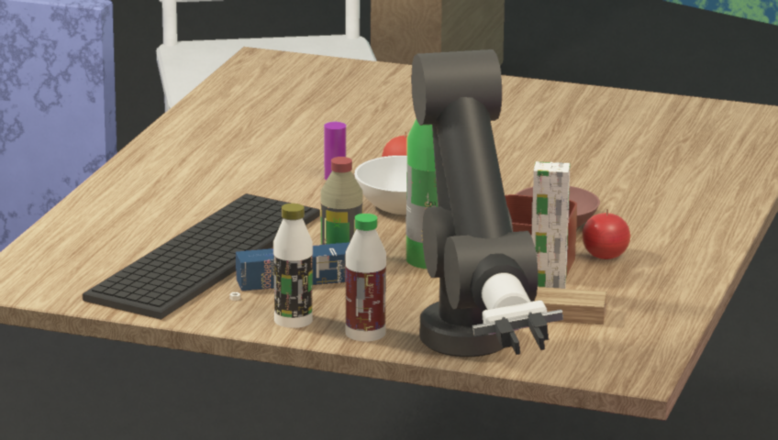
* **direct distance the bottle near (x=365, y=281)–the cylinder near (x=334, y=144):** 0.6 metres
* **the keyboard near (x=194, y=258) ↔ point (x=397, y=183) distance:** 0.4 metres
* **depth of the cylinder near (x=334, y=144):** 4.3 metres
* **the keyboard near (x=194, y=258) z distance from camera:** 4.0 metres
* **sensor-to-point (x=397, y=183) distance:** 4.3 metres
